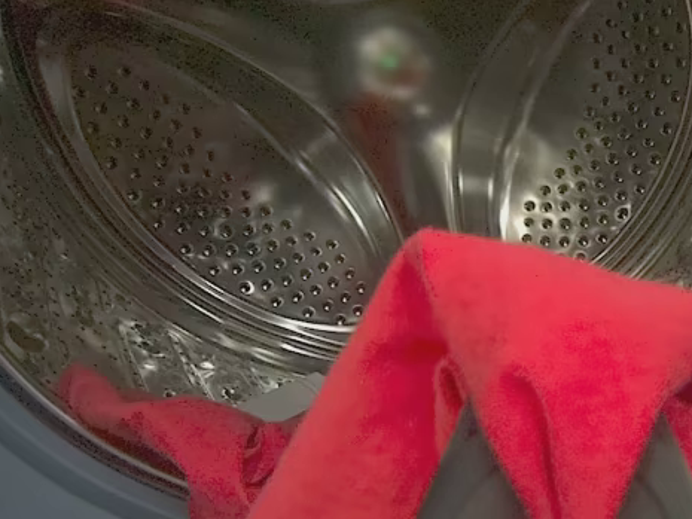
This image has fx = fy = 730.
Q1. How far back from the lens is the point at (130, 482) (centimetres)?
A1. Looks like 32.4 cm.

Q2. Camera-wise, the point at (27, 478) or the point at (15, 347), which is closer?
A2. the point at (27, 478)

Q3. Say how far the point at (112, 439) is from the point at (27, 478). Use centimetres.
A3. About 4.2 cm, straight-line.

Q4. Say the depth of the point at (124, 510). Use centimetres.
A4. 31.2 cm, roughly.

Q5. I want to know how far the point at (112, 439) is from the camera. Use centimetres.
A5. 33.5 cm.

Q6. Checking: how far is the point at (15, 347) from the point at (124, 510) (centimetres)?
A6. Approximately 8.4 cm.

